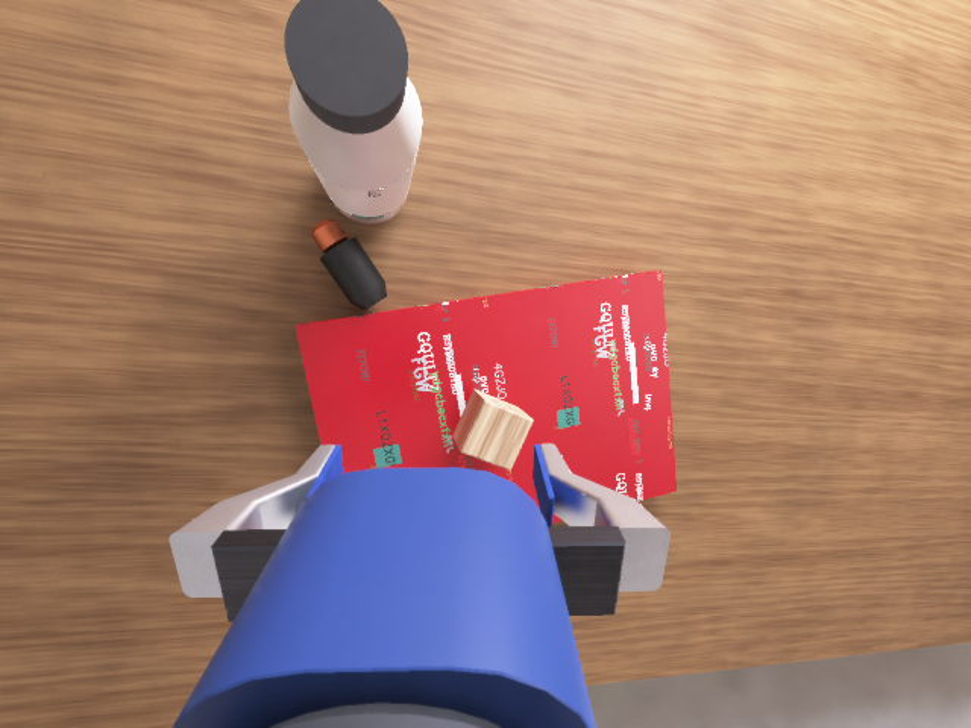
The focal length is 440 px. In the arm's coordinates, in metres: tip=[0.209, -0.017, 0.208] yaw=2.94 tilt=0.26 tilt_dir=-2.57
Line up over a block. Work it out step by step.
Block: at (492, 429)
Going straight down, the gripper lands at: (415, 390)
Error right in the picture ≈ 0.037 m
Error up in the picture ≈ -0.016 m
Picture right, in the arm's axes = (cos(yaw), sin(yaw)) = (cos(2.94), sin(2.94)) = (-0.980, 0.200)
Picture up, in the arm's axes = (-sin(yaw), cos(yaw)) = (-0.200, -0.980)
Move = error right × picture right + error up × picture up = 0.037 × (-0.980, 0.200) + (-0.016) × (-0.200, -0.980) = (-0.033, 0.023) m
New position = tip + move = (0.209, -0.017) + (-0.033, 0.023) = (0.176, 0.006) m
Length of the move = √((-0.033)² + 0.023²) = 0.040 m
Lined up before moving (within 0.02 m)? 0.040 ≥ 0.02, so no
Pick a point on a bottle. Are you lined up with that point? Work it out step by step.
Bottle: at (357, 100)
Going straight down, the gripper lands at: (415, 390)
Error right in the picture ≈ -0.021 m
Error up in the picture ≈ 0.101 m
Picture right, in the arm's axes = (cos(yaw), sin(yaw)) = (cos(2.94), sin(2.94)) = (-0.980, 0.200)
Picture up, in the arm's axes = (-sin(yaw), cos(yaw)) = (-0.200, -0.980)
Move = error right × picture right + error up × picture up = -0.021 × (-0.980, 0.200) + 0.101 × (-0.200, -0.980) = (0.000, -0.103) m
New position = tip + move = (0.209, -0.017) + (0.000, -0.103) = (0.209, -0.120) m
Length of the move = √(0.000² + (-0.103)²) = 0.103 m
Lined up (within 0.02 m)? 0.103 ≥ 0.02, so no
